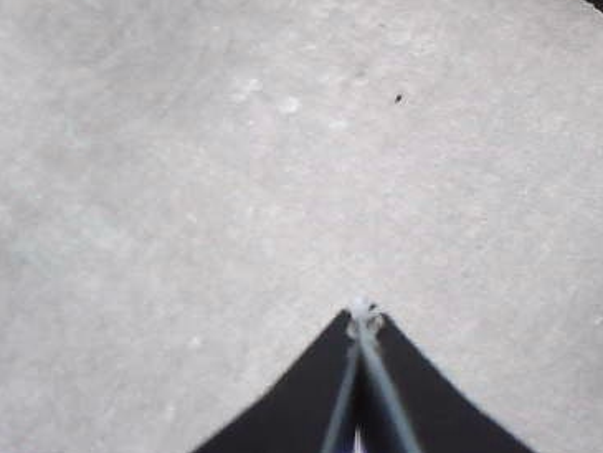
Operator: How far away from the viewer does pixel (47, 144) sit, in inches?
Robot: 15.3
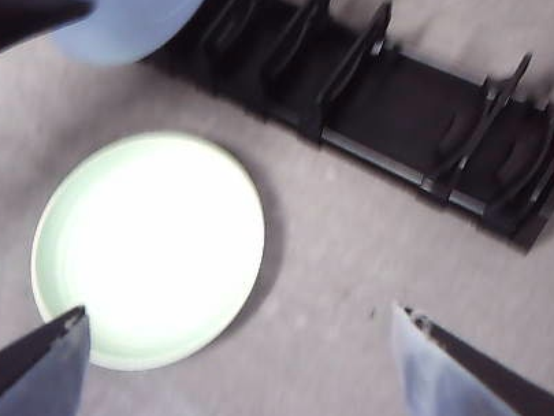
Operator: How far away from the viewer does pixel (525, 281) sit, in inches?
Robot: 18.3
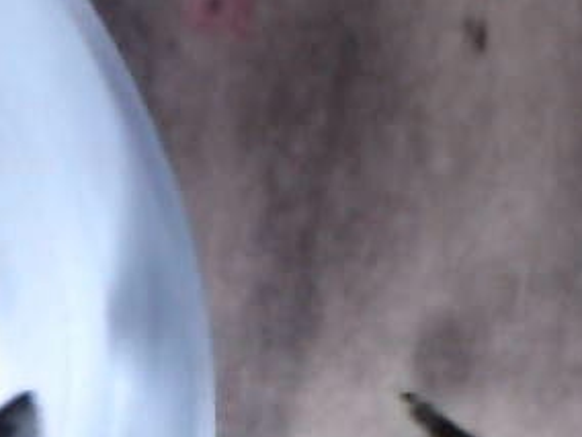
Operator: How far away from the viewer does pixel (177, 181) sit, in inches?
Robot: 5.7
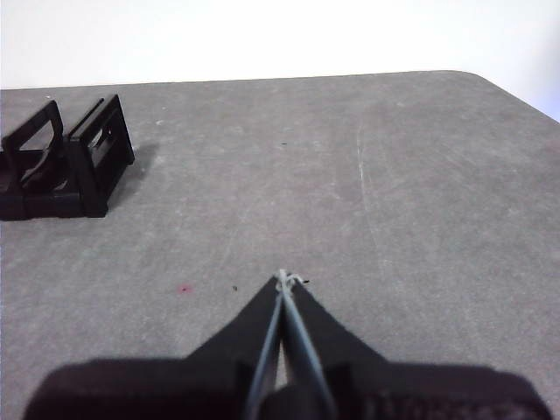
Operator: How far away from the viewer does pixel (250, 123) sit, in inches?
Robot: 21.5
